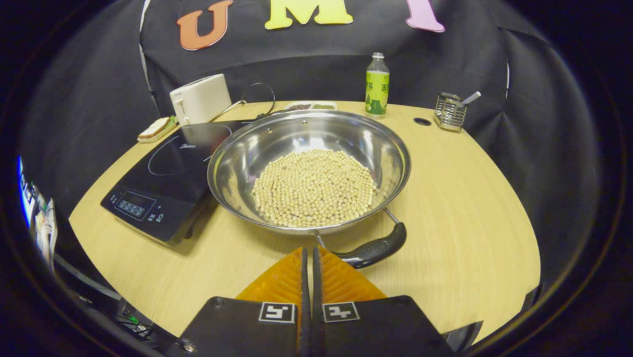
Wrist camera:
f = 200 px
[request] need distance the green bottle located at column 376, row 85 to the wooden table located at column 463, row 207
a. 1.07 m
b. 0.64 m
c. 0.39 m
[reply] c
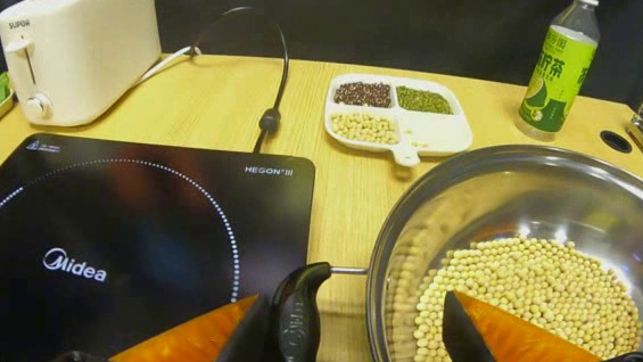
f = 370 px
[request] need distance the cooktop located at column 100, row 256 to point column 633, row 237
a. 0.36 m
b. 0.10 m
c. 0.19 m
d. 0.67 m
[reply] a
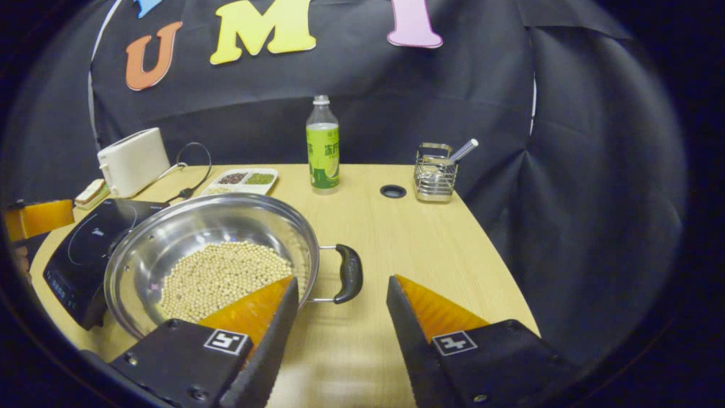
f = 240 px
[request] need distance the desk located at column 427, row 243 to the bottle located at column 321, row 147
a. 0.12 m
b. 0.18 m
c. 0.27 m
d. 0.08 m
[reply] c
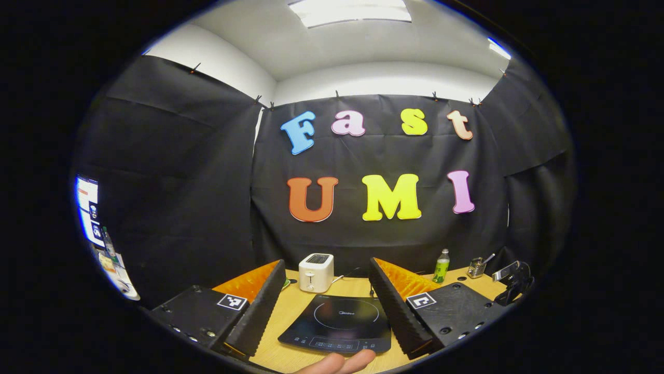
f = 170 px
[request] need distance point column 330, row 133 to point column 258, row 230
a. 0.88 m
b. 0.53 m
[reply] a
